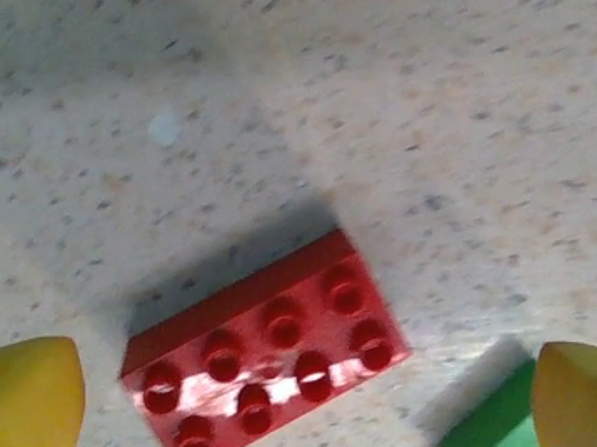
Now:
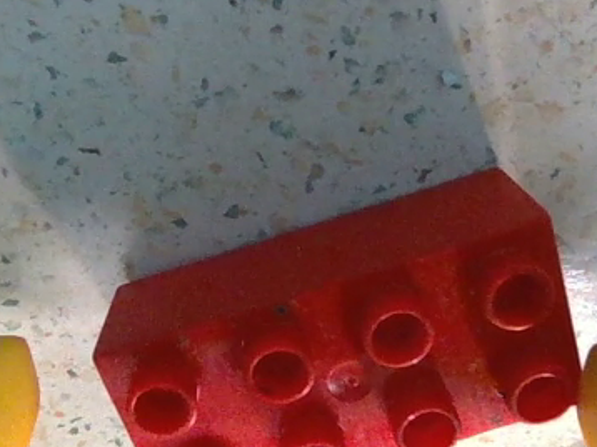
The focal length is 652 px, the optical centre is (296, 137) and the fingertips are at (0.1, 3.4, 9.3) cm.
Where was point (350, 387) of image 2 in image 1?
[268, 370]
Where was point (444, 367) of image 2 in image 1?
[320, 348]
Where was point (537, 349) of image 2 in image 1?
[369, 328]
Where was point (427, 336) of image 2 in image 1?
[304, 331]
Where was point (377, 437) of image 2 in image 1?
[290, 398]
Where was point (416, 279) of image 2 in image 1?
[295, 299]
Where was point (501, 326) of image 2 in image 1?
[341, 316]
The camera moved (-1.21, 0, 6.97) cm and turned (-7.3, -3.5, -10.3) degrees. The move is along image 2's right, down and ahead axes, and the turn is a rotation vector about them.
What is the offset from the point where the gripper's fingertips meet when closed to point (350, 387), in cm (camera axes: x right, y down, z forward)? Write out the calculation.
Match in image 1: (268, 370)
Lens distortion: small
Without the rotation = (268, 370) rotated by (7.3, 3.5, 10.3) degrees = (276, 275)
Parallax in y = 275 - 387 = -112 px
Pixels from centre = 275 - 137 = 138 px
Depth = (focal length * move down - pixels from centre * move ahead) / parallax = (652 * 0 - 138 * 6.97) / (-112) = (0 - 961.86) / (-112) = -961.86 / (-112) = 8.6 cm
Right of the camera = (x - centre x) * depth / focal length = (350 - 296) * 8.6 / 652 = 0.7 cm
Down from the camera = (y - centre y) * depth / focal length = (387 - 137) * 8.6 / 652 = 3.3 cm
From the fingertips = (right, down, depth) - fingertips = (0.7, 3.3, 8.6) - (0.1, 3.4, 9.3) = (0.6, -0.1, -0.7) cm
If I closed now, would that point be between the fingertips? yes
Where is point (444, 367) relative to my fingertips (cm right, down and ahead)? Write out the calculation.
Match in image 1: (320, 348)
Lens distortion: small
Without the rotation = (320, 348) rotated by (7.3, 3.5, 10.3) degrees = (329, 265)
Parallax in x = 329 - 444 = -115 px
Pixels from centre = 329 - 296 = 33 px
Depth = (focal length * move right - pixels from centre * move ahead) / parallax = (652 * (-1.21) - 33 * 6.97) / (-115) = (-788.92 - 230.01) / (-115) = -1018.93 / (-115) = 8.9 cm
Right of the camera = (x - centre x) * depth / focal length = (444 - 296) * 8.9 / 652 = 2.0 cm
Down from the camera = (y - centre y) * depth / focal length = (367 - 137) * 8.9 / 652 = 3.1 cm
From the fingertips = (right, down, depth) - fingertips = (2.0, 3.1, 8.9) - (0.1, 3.4, 9.3) = (1.9, -0.3, -0.4) cm
If I closed now, would that point be between the fingertips? yes
